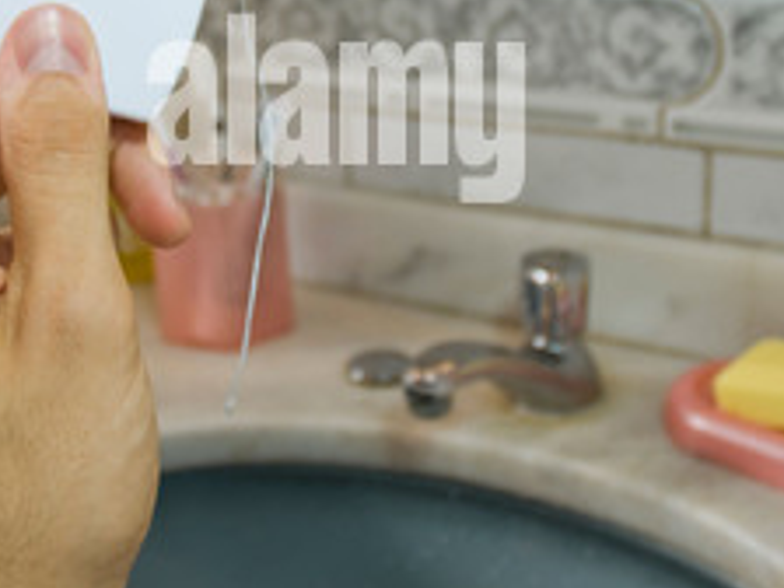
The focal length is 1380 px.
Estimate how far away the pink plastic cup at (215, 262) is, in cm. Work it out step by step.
Edges: (226, 182), (226, 353)
True size ≈ 11.1 cm
Size in pixels = 353 − 182 = 171 px
Depth = focal length × true size ÷ size in pixels = 1380 × 11.1 ÷ 171 = 89.6 cm
